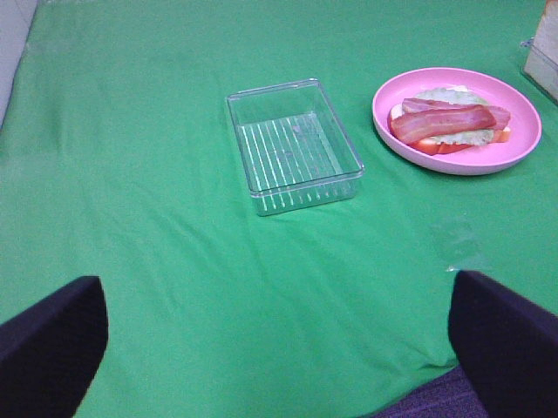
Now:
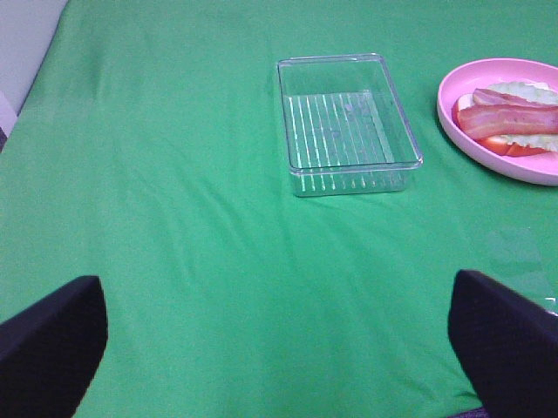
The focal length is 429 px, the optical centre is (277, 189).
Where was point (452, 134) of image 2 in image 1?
[388, 141]
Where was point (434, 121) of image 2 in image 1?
[373, 131]
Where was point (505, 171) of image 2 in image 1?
[437, 168]
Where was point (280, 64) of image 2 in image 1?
[229, 99]
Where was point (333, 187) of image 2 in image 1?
[291, 203]
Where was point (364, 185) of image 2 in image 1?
[318, 198]
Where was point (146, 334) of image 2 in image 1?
[137, 362]
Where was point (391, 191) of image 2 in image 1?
[342, 199]
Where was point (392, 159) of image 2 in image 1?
[340, 171]
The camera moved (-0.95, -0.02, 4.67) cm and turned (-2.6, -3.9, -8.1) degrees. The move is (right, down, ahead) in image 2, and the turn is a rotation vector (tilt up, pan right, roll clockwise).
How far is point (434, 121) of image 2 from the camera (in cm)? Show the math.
Match in image 1: (373, 131)
Lens distortion: small
With the camera's turn undone = (373, 131) rotated by (2.6, 3.9, 8.1) degrees = (414, 126)
Disparity in x = 414 - 434 = -20 px
Pixels from centre = 414 - 277 = 137 px
Depth = (focal length * move right - pixels from centre * move ahead) / disparity = (429 * (-0.95) - 137 * 4.67) / (-20) = (-407.55 - 639.79) / (-20) = -1047.34 / (-20) = 52.4 cm
